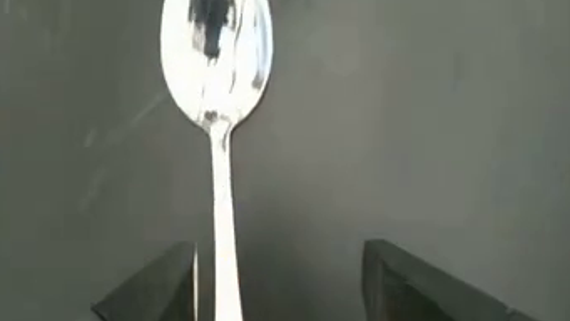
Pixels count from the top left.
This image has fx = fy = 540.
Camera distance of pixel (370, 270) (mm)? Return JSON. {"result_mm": 103}
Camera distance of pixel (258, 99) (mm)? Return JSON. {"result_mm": 168}
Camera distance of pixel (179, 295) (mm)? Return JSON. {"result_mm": 81}
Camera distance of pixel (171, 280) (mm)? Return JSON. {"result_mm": 83}
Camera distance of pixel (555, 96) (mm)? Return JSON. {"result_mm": 180}
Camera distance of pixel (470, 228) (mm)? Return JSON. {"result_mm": 172}
